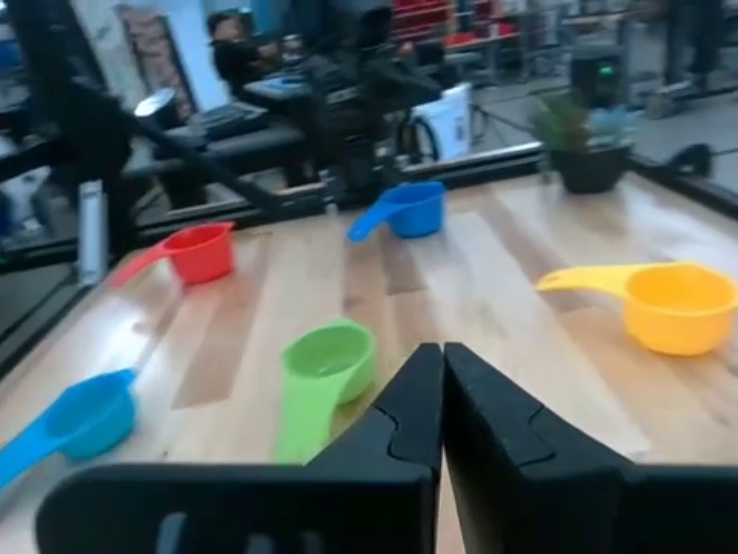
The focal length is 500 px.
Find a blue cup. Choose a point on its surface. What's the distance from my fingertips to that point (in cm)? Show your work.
Where the fingertips would meet: pixel (444, 367), depth ≈ 10.9 cm
Blue cup: pixel (408, 206), depth ≈ 58.0 cm
Ahead = object depth − fingertip depth = 58.0 − 10.9 = 47.1 cm
Right of the fingertips ≈ 0.3 cm
Down from the fingertips ≈ -10.5 cm
Distance = √(ahead² + right² + down²) = √(47.1² + 0.3² + (-10.5)²) = 48.3 cm
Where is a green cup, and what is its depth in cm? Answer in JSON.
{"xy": [329, 359], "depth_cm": 38.5}
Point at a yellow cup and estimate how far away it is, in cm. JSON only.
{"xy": [684, 299], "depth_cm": 36.1}
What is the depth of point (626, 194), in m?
0.614
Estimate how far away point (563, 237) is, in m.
0.535
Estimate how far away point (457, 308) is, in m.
0.446
